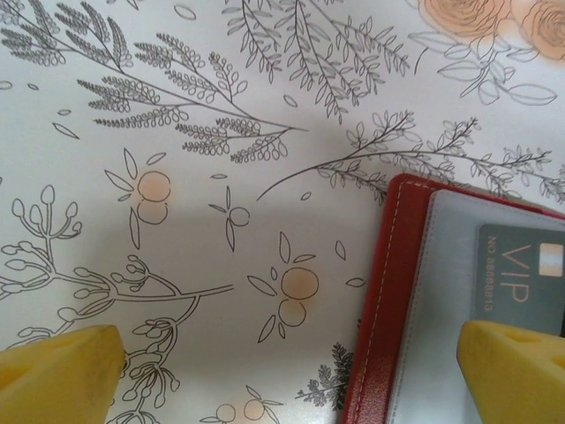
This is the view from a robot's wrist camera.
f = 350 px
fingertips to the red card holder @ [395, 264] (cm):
4
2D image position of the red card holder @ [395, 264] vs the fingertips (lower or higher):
higher
